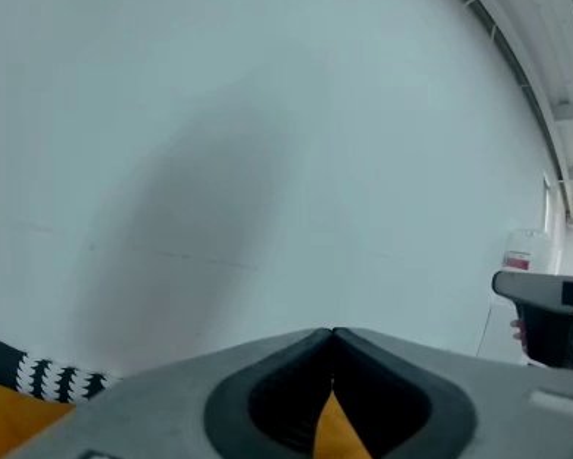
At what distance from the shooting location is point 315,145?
0.51m

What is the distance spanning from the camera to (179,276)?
0.43m

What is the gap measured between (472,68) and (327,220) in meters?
1.21

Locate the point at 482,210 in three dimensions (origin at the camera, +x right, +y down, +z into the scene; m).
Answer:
(0.944, -0.092, 0.813)

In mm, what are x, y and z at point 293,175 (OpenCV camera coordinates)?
(15, -123, 495)

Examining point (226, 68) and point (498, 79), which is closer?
point (226, 68)

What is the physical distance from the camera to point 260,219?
0.48 meters

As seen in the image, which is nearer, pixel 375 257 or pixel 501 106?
pixel 375 257

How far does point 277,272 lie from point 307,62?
1.696ft

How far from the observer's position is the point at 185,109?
1.337 feet

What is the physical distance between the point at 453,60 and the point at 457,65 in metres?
0.04

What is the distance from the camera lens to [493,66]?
84.6cm

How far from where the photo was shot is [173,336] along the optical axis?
1.431ft

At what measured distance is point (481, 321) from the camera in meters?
0.92

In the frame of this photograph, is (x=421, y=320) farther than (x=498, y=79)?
No

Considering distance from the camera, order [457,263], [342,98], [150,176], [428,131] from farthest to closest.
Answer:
[457,263], [428,131], [342,98], [150,176]

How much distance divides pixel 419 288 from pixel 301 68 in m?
0.78

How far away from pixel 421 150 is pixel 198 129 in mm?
661

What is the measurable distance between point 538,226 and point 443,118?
2.10 metres

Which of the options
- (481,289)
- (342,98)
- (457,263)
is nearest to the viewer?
(342,98)

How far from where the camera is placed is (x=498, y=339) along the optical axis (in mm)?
846

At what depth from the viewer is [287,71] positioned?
464 millimetres

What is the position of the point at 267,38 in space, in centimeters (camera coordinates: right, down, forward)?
(-6.6, -45.2, 43.8)
